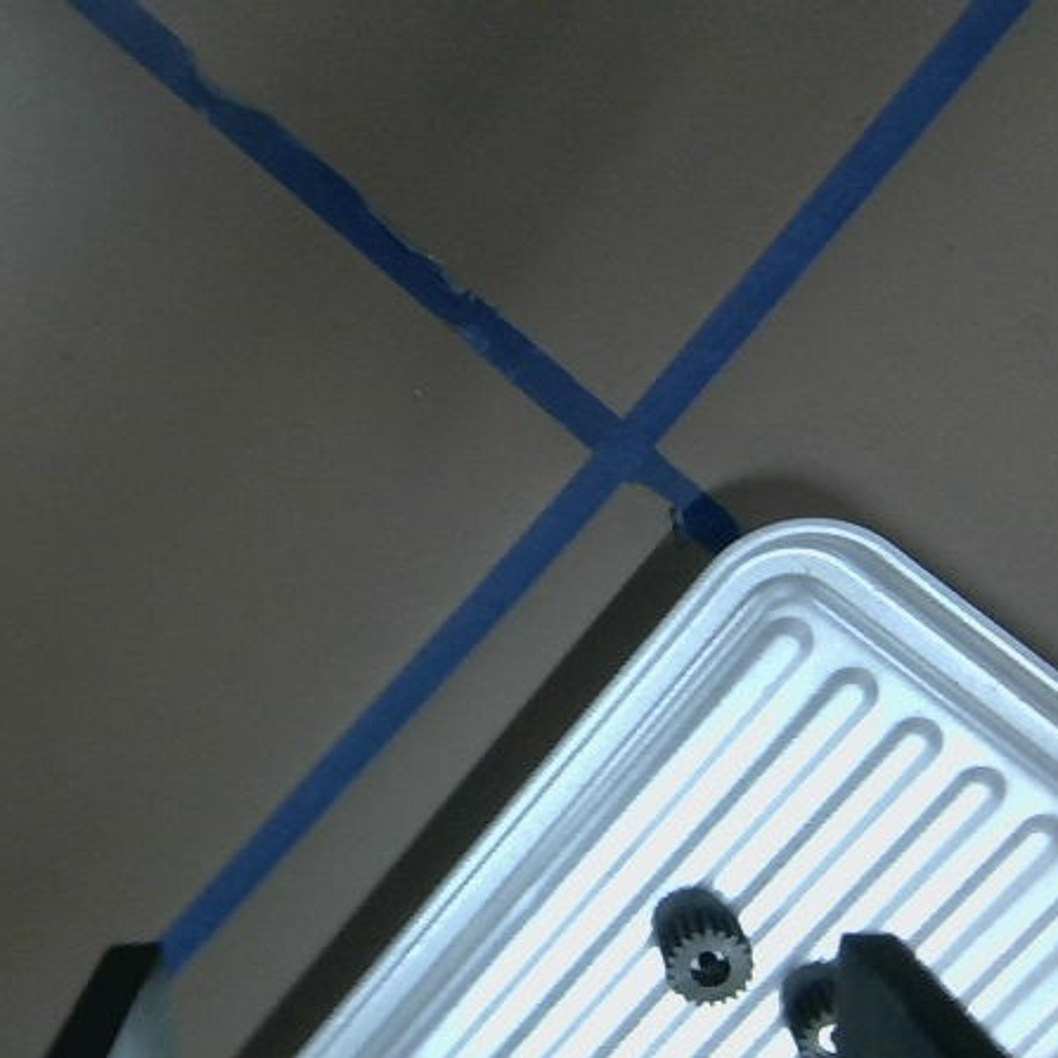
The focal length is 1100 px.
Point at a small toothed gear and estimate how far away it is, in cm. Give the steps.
Location: (701, 940)
Edges: (687, 888), (719, 999)
Span in pixels = sqrt((719 - 687)**2 + (999 - 888)**2) = 116 px
Physical span ~ 2.7 cm
Distance = focal length * physical span / span in pixels = 1100 * 2.7 / 116 = 25.6 cm
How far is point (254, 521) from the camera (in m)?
0.267
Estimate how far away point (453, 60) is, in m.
0.245
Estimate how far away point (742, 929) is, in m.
0.272
